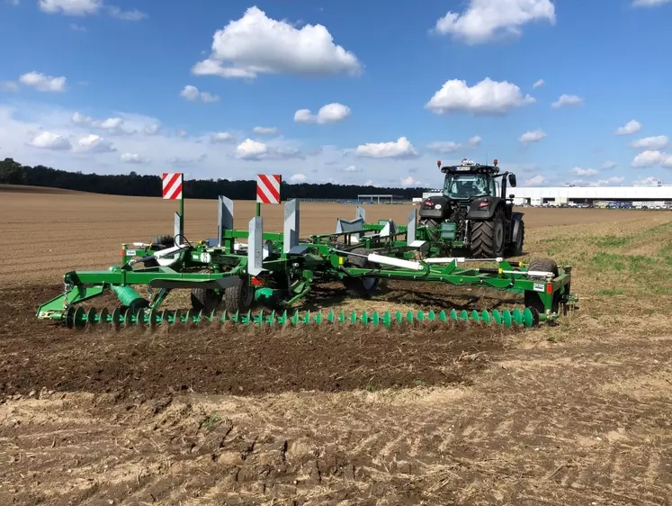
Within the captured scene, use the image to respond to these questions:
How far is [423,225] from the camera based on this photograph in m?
12.4

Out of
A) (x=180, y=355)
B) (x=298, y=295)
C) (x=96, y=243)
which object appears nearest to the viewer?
(x=180, y=355)

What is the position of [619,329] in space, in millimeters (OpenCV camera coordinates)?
(2966, 805, 5691)

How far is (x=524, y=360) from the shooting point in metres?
4.62

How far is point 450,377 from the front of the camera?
4156mm

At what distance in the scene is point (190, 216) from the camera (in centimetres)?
3119

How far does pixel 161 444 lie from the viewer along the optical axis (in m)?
3.06

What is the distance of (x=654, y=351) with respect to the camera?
4.96 meters

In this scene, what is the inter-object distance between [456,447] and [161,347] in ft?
9.28

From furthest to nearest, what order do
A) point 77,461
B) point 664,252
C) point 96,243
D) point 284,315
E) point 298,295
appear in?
point 96,243
point 664,252
point 298,295
point 284,315
point 77,461

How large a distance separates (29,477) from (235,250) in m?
4.84

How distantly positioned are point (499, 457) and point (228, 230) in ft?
19.2

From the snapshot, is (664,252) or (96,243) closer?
(664,252)

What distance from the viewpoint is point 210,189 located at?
77.3 meters

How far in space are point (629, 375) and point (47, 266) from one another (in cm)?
1036

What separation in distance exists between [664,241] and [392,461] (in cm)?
1419

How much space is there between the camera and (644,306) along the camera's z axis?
22.9 feet

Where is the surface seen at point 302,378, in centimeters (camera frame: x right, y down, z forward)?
(-25, 95, 410)

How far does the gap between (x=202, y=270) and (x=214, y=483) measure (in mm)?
5243

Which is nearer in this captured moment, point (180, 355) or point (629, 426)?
point (629, 426)

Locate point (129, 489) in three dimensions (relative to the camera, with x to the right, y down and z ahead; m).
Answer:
(-0.99, 1.13, 2.60)

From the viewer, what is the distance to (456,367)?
4.40 metres

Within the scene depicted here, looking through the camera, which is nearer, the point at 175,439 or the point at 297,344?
the point at 175,439
